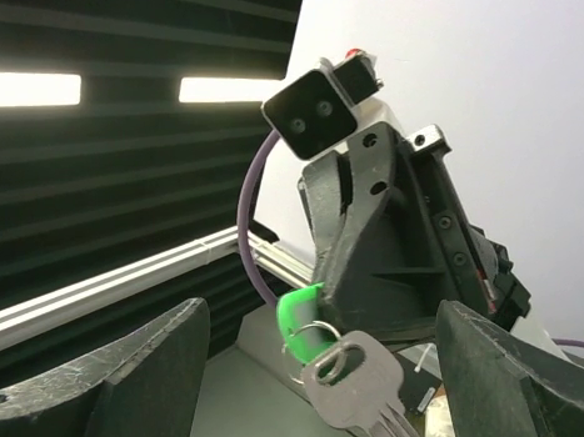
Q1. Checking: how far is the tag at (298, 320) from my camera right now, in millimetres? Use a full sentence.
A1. The camera sees the tag at (298, 320) at a depth of 140 millimetres.

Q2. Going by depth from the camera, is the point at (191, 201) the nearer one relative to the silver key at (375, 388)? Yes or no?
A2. No.

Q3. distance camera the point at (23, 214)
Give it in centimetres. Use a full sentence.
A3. The point at (23, 214) has a depth from the camera of 216.5 centimetres.

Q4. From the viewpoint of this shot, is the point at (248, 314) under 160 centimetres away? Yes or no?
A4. No.

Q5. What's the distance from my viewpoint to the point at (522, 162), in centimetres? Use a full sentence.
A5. The distance from the camera to the point at (522, 162) is 59.2 centimetres.

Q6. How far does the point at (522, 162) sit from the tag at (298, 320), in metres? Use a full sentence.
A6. Going straight from the tag at (298, 320) to the point at (522, 162) covers 0.542 metres.

